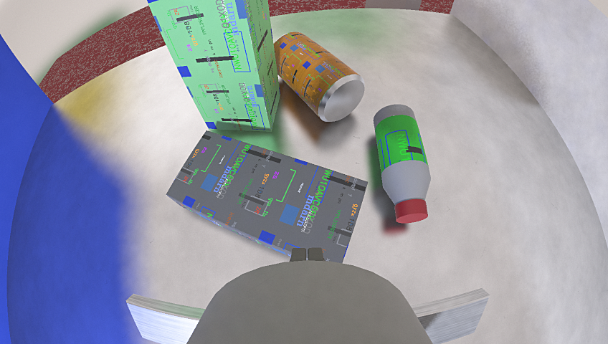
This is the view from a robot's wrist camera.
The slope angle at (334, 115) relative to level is 90 deg.
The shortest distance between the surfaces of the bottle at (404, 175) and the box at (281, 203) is 0.017 m.
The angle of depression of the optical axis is 62 deg.
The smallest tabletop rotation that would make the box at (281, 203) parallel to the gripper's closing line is 22 deg.
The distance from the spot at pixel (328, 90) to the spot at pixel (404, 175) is 0.110 m.
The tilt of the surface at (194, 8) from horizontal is 90 deg.
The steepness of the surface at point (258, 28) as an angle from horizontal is 90 deg.
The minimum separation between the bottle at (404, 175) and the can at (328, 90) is 0.030 m.
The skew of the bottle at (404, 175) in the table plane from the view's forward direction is 5 deg.
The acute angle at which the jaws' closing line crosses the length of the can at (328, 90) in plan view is 57 deg.
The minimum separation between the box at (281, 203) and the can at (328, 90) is 0.062 m.
